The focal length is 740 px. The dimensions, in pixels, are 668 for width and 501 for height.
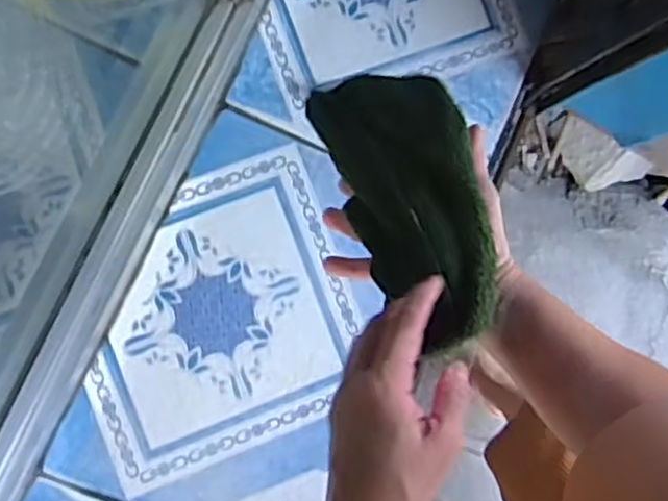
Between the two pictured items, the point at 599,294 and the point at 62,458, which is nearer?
the point at 62,458

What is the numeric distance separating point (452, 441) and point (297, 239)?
1.301ft

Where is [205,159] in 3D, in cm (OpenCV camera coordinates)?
(-13.0, -9.4, 77.7)

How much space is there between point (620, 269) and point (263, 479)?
804 mm

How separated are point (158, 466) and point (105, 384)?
0.096 m

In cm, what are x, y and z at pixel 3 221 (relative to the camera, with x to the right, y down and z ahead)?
(-31.7, -2.9, 76.0)

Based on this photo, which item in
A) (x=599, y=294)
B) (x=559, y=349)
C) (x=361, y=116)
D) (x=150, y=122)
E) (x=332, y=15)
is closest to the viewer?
(x=559, y=349)

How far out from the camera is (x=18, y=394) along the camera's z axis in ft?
2.325

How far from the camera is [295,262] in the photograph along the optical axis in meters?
0.779

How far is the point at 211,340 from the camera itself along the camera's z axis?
0.774m

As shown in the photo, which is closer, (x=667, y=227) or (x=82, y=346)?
(x=82, y=346)

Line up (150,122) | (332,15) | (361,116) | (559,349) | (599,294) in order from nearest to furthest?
1. (559,349)
2. (361,116)
3. (150,122)
4. (332,15)
5. (599,294)

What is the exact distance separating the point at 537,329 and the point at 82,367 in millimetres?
454

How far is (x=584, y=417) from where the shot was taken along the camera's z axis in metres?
0.458

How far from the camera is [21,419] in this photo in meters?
0.716

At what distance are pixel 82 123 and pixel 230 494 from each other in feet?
1.313

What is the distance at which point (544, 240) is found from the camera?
1.265 m

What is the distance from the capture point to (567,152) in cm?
128.2

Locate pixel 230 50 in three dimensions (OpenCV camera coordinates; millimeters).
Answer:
(-103, -203, 760)

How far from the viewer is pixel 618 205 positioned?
132.0 cm

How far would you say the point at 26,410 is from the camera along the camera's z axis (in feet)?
2.352

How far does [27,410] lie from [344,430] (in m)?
0.412

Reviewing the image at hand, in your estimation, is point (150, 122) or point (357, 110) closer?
point (357, 110)
